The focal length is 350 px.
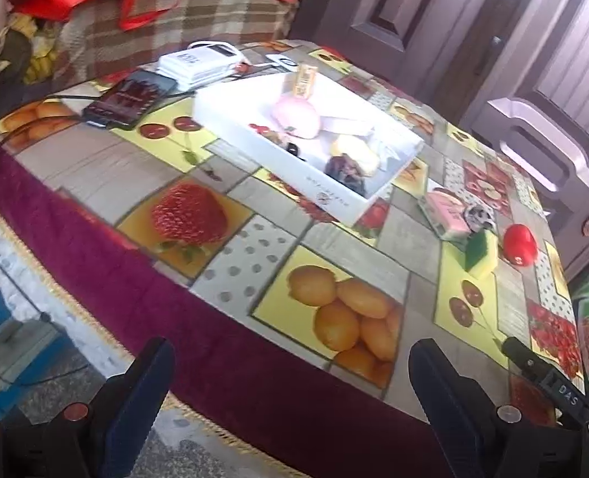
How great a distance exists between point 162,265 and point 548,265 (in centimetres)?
62.7

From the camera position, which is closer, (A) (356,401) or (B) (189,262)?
(A) (356,401)

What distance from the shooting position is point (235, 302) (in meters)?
0.26

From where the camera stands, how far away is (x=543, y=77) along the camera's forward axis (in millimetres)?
847

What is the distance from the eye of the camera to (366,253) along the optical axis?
0.36m

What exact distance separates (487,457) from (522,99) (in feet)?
4.12

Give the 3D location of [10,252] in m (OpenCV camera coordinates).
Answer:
(-0.338, 0.012, 0.312)

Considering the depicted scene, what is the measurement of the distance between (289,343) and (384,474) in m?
0.14

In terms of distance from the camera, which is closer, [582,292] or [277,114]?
[277,114]

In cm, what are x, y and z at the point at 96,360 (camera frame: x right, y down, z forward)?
(-25.6, 15.4, 37.5)

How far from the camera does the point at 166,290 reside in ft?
0.82

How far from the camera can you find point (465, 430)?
0.07 metres

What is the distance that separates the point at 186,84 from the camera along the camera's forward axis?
47.1 centimetres

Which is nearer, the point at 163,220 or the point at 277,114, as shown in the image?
the point at 163,220

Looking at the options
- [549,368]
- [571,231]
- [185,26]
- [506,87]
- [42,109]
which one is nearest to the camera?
[549,368]

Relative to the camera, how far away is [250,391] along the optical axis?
236 mm

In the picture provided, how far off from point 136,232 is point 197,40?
0.66m

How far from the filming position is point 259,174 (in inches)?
15.33

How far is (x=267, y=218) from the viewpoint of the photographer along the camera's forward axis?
1.106 ft

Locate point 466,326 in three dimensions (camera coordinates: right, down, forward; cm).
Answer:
(18.9, 9.4, 34.0)

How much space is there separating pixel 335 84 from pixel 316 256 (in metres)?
0.42

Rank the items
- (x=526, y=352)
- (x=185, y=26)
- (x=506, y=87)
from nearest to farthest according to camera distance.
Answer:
(x=526, y=352) → (x=185, y=26) → (x=506, y=87)

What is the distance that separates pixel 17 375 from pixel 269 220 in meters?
0.68
